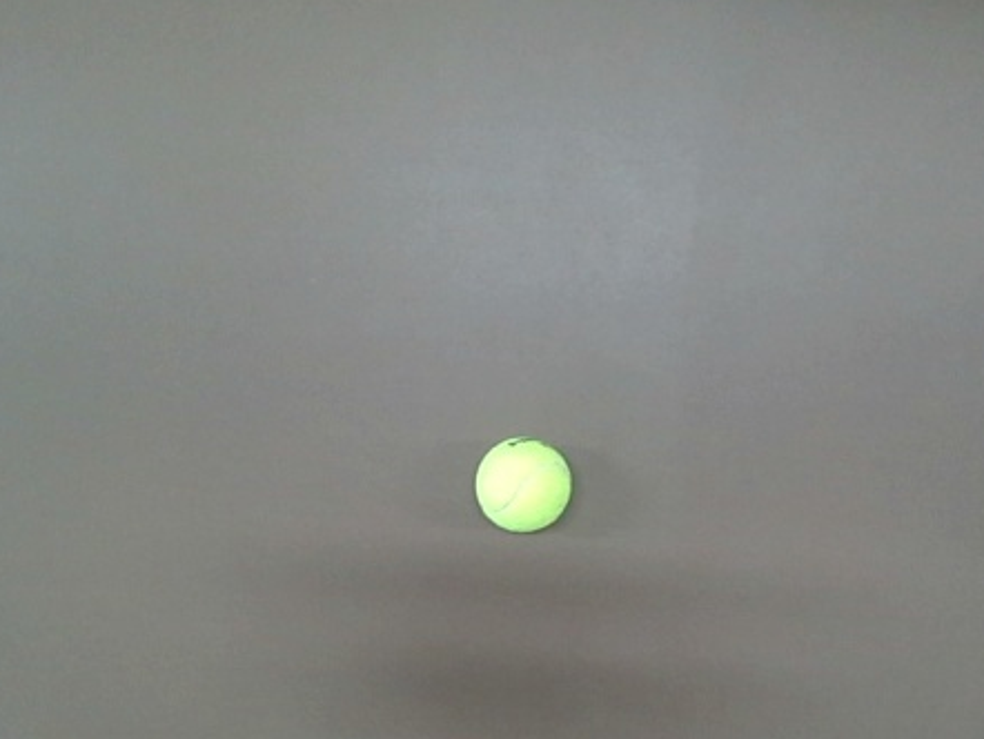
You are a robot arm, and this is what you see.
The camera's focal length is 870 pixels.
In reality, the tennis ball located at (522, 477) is 0.067m wide.
